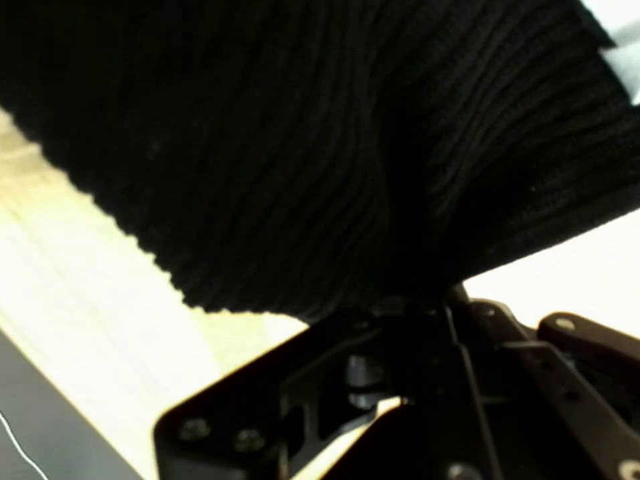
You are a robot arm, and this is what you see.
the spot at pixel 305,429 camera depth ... 102 millimeters.
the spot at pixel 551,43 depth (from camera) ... 139 millimeters.
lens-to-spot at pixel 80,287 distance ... 191 millimeters.
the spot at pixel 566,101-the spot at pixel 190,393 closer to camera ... The spot at pixel 566,101.
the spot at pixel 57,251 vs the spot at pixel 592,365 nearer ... The spot at pixel 592,365.
